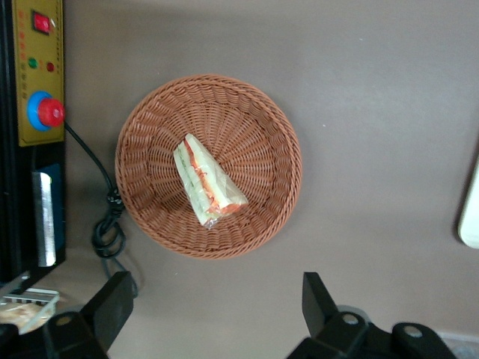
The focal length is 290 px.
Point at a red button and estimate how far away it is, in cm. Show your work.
Position in the image: (50, 111)
Edges: (50, 99), (50, 126)
Size in pixels = 126 - 99 = 27 px
Physical size: about 4.0 cm
Distance = focal length * physical size / size in pixels = 290 * 4.0 / 27 = 43.0 cm
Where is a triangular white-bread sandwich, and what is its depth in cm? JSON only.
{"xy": [215, 197], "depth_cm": 39.4}
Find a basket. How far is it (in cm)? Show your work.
Position in the image: (235, 120)
Edges: (115, 166), (301, 166)
Size in pixels = 301 - 115 = 186 px
Physical size: about 28.9 cm
Distance = focal length * physical size / size in pixels = 290 * 28.9 / 186 = 45.1 cm
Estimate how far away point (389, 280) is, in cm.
54.3
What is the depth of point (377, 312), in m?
0.559
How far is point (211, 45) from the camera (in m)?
0.461
